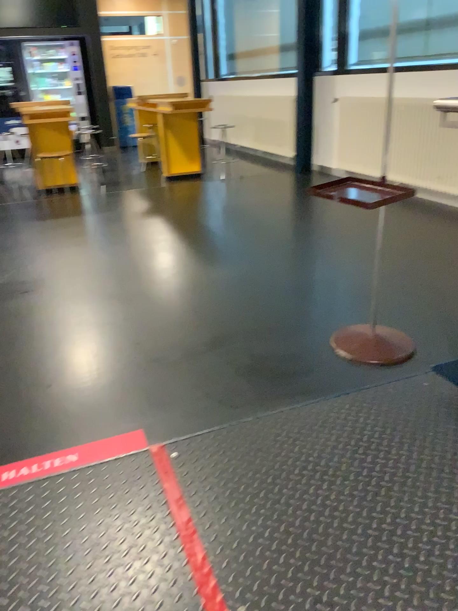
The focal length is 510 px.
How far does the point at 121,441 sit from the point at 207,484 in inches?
14.3

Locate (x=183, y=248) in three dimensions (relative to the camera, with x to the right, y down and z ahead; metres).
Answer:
(-0.31, -0.36, 3.59)

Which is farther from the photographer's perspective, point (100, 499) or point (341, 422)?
point (341, 422)

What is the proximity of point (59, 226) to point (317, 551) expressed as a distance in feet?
12.2

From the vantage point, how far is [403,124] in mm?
4598

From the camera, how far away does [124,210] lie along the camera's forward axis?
4.75 m

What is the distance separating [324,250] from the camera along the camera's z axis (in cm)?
341

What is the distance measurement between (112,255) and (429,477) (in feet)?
8.57

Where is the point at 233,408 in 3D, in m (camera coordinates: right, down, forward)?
(0.02, 0.40, 1.84)

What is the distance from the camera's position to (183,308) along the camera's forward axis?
265 centimetres

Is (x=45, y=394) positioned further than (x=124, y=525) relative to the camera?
Yes

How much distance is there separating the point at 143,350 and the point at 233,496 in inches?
37.8

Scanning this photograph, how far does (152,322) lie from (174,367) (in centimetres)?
46

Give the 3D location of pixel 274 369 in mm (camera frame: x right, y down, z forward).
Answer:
(188, 288, 2055)

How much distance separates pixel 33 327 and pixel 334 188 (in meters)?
1.58

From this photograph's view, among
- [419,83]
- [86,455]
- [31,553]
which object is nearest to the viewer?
[31,553]

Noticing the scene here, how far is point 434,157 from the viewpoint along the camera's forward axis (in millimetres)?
4293

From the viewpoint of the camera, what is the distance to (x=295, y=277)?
2986 millimetres

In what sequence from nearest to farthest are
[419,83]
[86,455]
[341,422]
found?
[86,455], [341,422], [419,83]

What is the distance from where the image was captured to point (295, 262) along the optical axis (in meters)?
3.22

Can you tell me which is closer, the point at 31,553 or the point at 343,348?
the point at 31,553

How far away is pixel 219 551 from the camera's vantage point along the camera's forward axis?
1269mm

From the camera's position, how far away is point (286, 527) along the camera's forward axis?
1325 millimetres
